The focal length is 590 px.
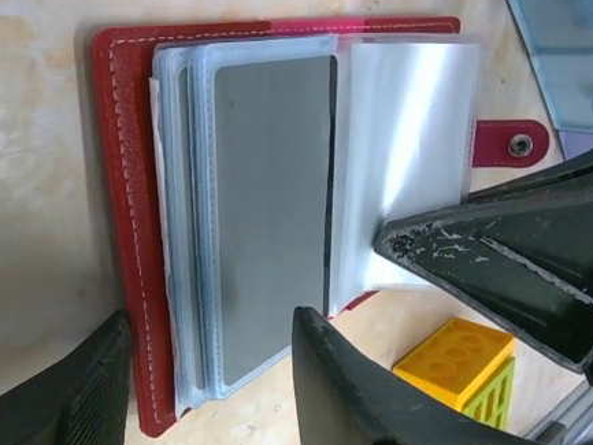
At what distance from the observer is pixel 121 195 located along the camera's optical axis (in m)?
0.132

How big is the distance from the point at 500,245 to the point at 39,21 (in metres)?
0.163

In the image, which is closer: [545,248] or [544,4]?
[545,248]

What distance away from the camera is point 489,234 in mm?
213

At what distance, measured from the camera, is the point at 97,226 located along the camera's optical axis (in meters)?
0.137

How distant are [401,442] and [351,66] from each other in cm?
14.0

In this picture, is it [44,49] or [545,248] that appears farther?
[545,248]

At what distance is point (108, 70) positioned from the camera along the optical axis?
0.123 metres

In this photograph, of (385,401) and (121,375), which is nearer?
(385,401)

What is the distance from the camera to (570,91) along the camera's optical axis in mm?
334

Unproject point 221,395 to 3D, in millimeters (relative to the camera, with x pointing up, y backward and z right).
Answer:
(-47, -157, -21)

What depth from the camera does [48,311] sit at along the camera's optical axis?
5.15 inches

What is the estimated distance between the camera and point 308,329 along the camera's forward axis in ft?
0.426

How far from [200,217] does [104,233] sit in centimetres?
2.4

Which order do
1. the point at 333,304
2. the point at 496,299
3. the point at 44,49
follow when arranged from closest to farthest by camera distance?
the point at 44,49 → the point at 333,304 → the point at 496,299

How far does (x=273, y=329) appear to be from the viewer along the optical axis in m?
0.172

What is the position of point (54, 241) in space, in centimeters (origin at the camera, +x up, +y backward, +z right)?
(-0.4, -12.8, -5.5)

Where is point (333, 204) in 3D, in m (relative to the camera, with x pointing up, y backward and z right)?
(0.005, -0.190, 0.011)

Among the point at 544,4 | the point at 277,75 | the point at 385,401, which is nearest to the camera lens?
the point at 385,401

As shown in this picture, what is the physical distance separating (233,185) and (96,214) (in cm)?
3.4

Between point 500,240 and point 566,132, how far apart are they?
193mm

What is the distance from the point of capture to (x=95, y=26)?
0.413 feet
